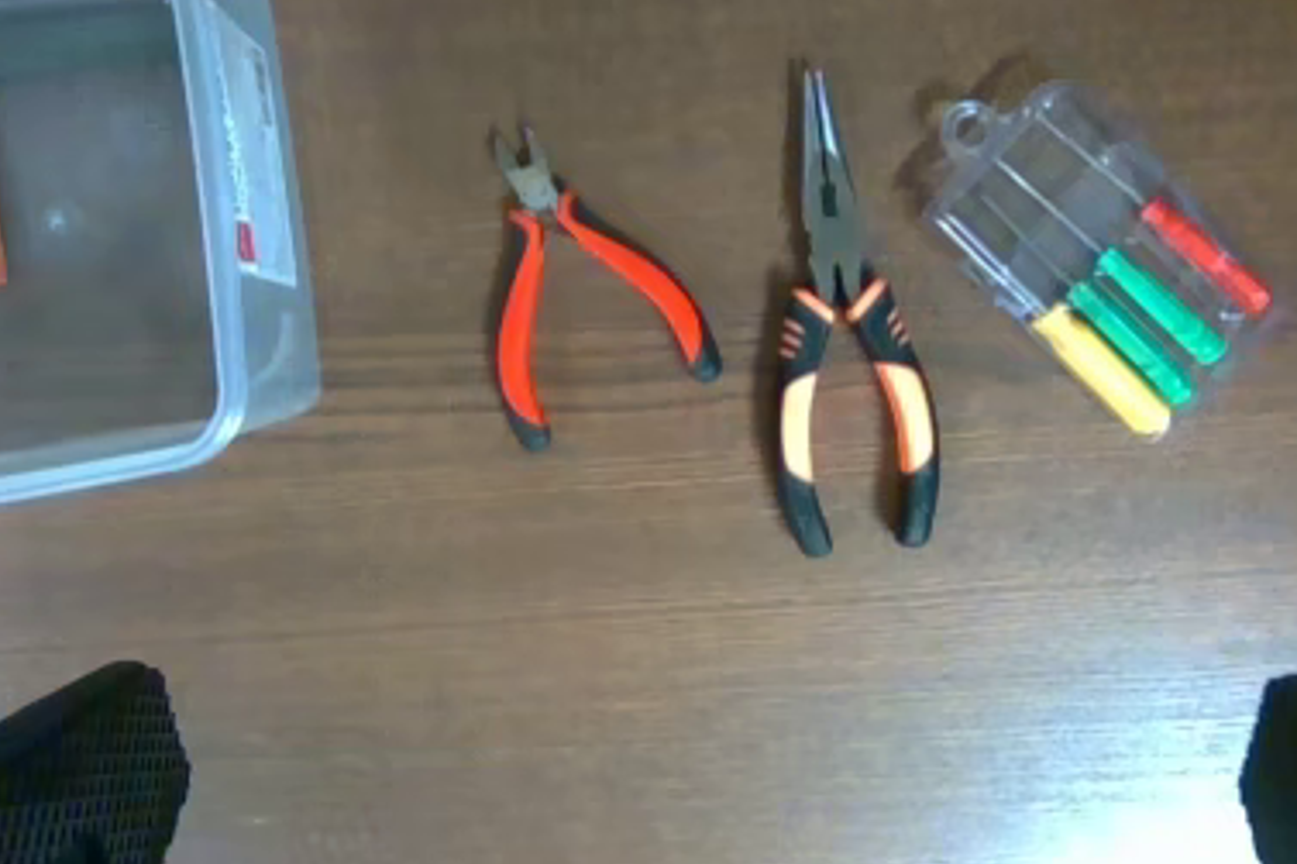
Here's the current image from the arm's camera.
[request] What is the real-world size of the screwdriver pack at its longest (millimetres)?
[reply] About 135 mm
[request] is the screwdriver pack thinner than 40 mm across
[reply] No
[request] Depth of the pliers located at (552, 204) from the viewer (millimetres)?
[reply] About 392 mm
